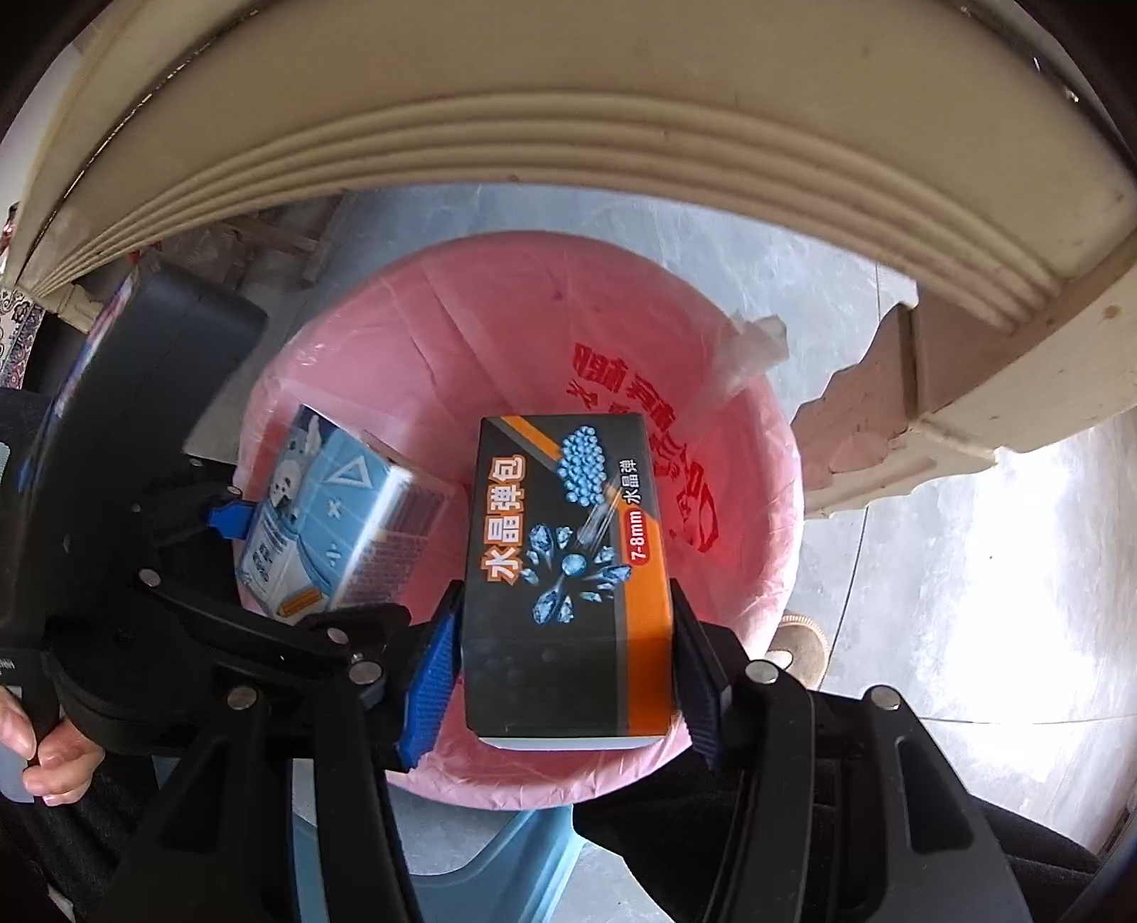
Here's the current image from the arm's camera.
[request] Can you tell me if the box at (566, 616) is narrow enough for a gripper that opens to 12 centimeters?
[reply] Yes.
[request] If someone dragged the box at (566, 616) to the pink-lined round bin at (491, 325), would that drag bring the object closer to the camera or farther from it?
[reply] farther
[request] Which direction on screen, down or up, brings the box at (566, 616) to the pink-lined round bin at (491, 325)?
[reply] up
